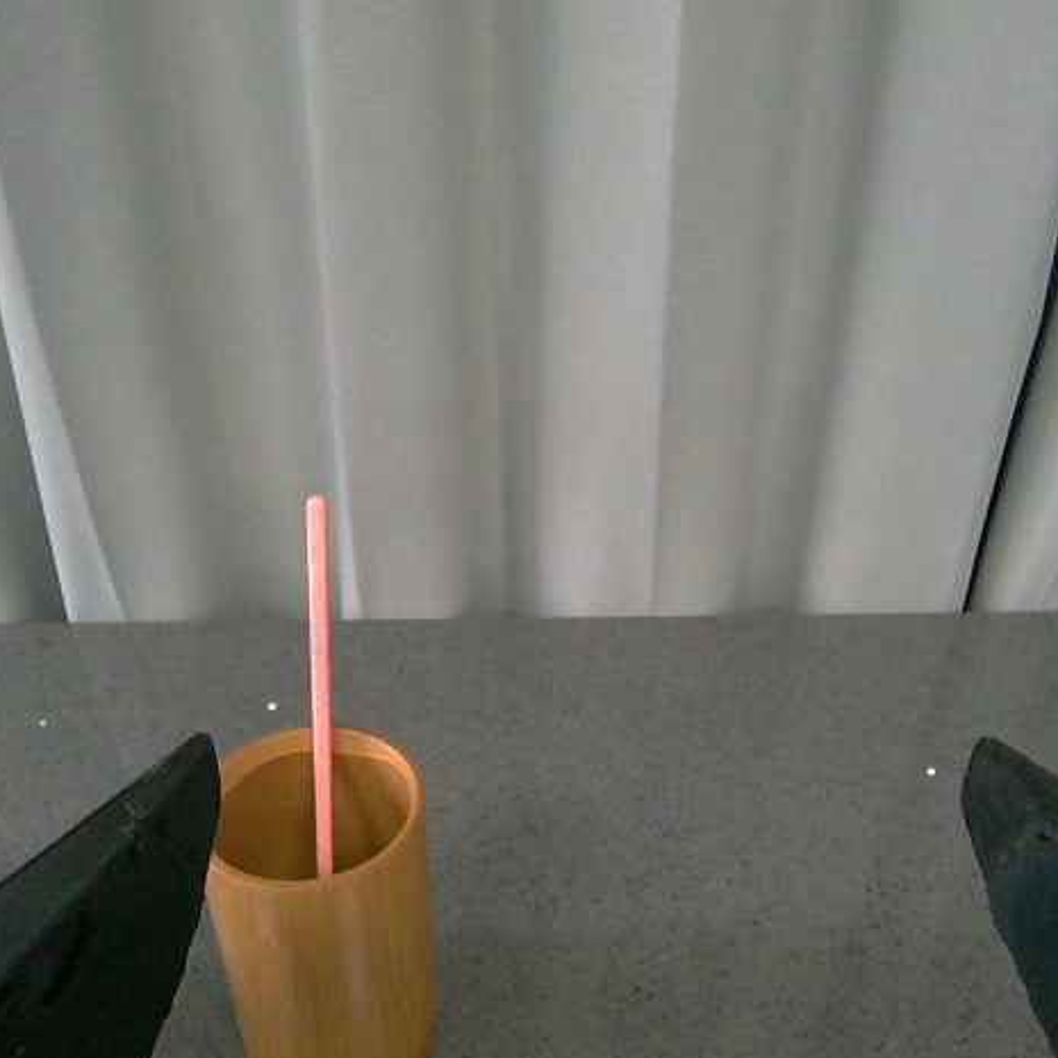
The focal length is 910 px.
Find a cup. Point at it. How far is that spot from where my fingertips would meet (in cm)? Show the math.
Where the fingertips would meet: at (570, 761), depth ≈ 10.0 cm
Cup: at (328, 956), depth ≈ 29.9 cm
Ahead = object depth - fingertip depth = 29.9 - 10.0 = 19.9 cm
Right of the fingertips ≈ -6.4 cm
Down from the fingertips ≈ 11.0 cm
Total distance = sqrt(ahead^2 + right^2 + down^2) = sqrt(19.9^2 + (-6.4)^2 + 11.0^2) = 23.6 cm
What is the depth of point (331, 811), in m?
0.345
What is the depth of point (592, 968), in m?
0.402
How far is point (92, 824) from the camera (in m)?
0.082
